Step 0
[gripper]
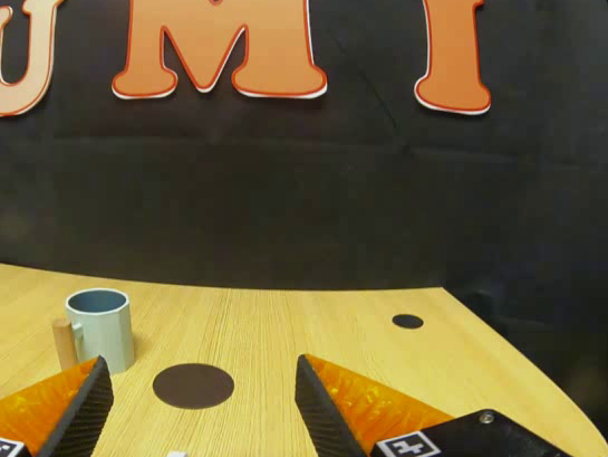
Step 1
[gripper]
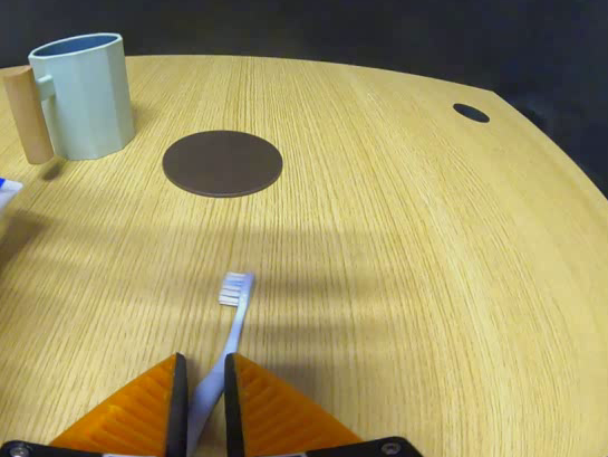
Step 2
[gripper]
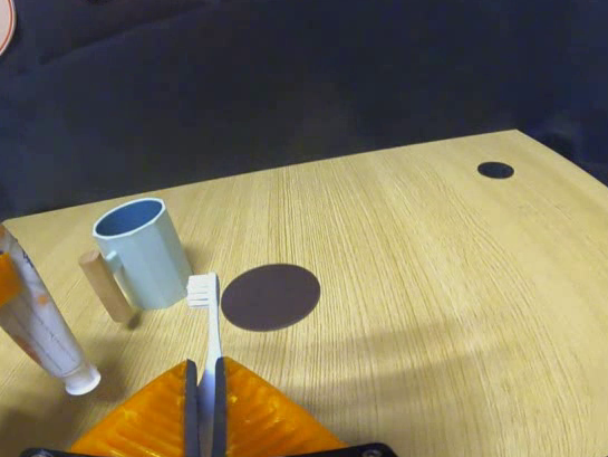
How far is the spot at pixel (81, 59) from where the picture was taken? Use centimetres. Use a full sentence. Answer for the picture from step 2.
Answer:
The range from the camera to the spot at pixel (81, 59) is 40 centimetres.
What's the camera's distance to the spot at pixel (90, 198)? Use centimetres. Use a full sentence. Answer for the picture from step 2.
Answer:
The spot at pixel (90, 198) appears at a camera distance of 56 centimetres.
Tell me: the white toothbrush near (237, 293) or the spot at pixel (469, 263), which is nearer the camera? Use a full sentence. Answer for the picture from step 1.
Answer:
The nearer to the camera, of the white toothbrush near (237, 293) and the spot at pixel (469, 263), is the white toothbrush near (237, 293).
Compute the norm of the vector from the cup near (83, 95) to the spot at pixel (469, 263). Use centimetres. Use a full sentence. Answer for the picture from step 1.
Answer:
The distance separating the cup near (83, 95) and the spot at pixel (469, 263) is roughly 27 centimetres.
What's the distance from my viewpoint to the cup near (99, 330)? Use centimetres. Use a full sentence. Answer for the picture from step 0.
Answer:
The camera is separated from the cup near (99, 330) by 29 centimetres.
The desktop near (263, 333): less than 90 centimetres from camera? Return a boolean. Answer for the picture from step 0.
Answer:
True
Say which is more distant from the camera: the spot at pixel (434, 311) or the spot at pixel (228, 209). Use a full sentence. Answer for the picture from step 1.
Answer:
Between the spot at pixel (434, 311) and the spot at pixel (228, 209), the more distant from the lens is the spot at pixel (228, 209).
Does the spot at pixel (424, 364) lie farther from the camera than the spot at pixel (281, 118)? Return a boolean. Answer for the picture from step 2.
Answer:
False
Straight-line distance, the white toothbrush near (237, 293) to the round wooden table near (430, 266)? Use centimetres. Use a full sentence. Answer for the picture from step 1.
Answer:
Taking depth into account, the white toothbrush near (237, 293) and the round wooden table near (430, 266) are 11 centimetres apart.
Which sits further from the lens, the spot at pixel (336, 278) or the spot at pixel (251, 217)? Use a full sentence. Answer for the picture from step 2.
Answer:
From the camera's viewpoint, the farther of the spot at pixel (251, 217) and the spot at pixel (336, 278) is the spot at pixel (251, 217).
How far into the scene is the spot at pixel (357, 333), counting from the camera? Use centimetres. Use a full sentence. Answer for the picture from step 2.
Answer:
The z-distance from the camera to the spot at pixel (357, 333) is 25 centimetres.
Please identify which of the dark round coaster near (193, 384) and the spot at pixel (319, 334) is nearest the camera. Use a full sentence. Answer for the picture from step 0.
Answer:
Comparing the dark round coaster near (193, 384) with the spot at pixel (319, 334), the nearer to the camera is the dark round coaster near (193, 384).
